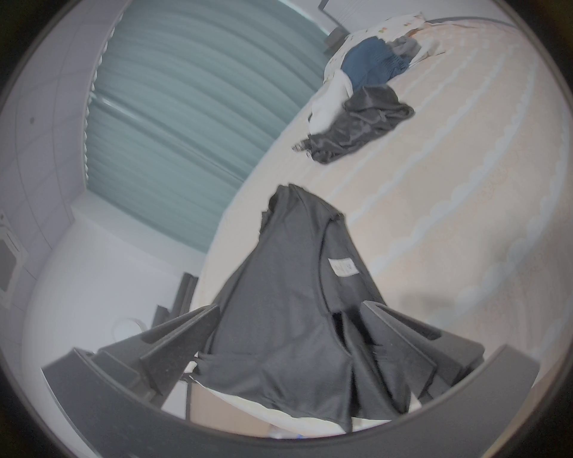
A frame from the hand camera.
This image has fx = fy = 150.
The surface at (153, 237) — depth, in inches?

Approximately 80.8 inches

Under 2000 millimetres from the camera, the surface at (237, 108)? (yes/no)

Yes

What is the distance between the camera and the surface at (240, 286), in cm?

Approximately 39.4 centimetres

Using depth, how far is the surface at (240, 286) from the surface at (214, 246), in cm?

Approximately 86.8 centimetres

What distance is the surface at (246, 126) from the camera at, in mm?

Approximately 1322 millimetres

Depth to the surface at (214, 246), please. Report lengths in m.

Approximately 1.145 metres

